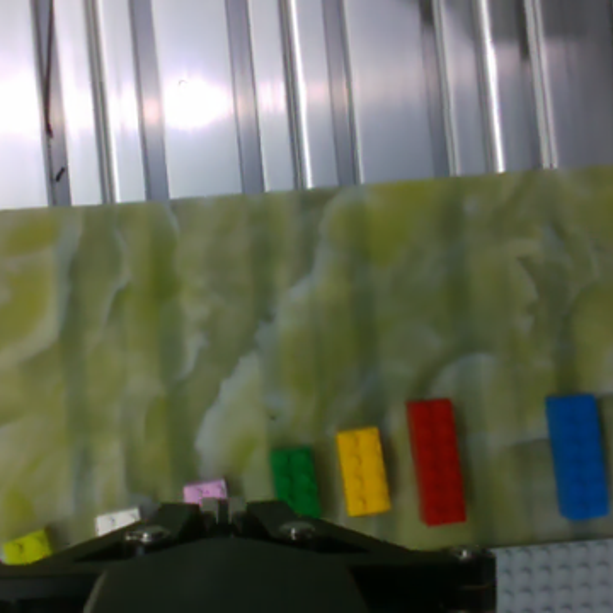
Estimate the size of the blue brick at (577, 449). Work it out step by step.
True span ~ 4.8 cm
Edges: (570, 396), (587, 518)
Span in pixels = sqrt((587 - 570)**2 + (518 - 396)**2) = 123 px
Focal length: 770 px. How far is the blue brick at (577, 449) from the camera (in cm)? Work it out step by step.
Distance = focal length * true span / span in pixels = 770 * 4.8 / 123 = 30.0 cm
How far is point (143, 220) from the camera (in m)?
0.313
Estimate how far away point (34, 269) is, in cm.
31.1
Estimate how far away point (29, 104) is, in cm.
31.5
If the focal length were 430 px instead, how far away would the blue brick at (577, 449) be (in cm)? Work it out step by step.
Distance = focal length * true span / span in pixels = 430 * 4.8 / 123 = 16.8 cm
